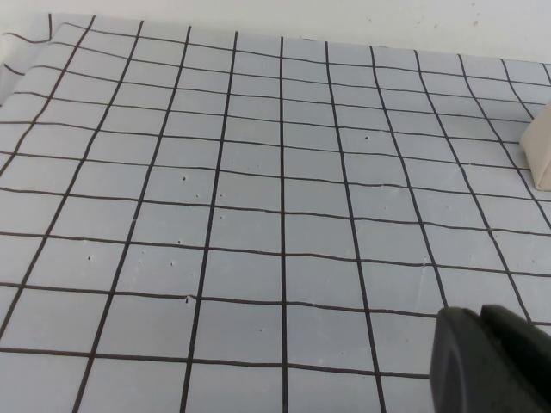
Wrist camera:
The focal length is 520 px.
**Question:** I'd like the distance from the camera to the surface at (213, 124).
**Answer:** approx. 20.3 in

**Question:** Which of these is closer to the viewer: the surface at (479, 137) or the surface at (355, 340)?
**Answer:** the surface at (355, 340)

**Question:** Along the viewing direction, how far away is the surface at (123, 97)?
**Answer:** approx. 20.9 in

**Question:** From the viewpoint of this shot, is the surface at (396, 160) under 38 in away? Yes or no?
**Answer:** yes

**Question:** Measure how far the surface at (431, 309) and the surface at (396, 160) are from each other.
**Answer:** approx. 7.0 in

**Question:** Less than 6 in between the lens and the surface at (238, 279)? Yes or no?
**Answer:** no

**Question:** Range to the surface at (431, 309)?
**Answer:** approx. 14.8 in

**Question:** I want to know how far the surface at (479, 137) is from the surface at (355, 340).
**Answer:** approx. 12.3 in

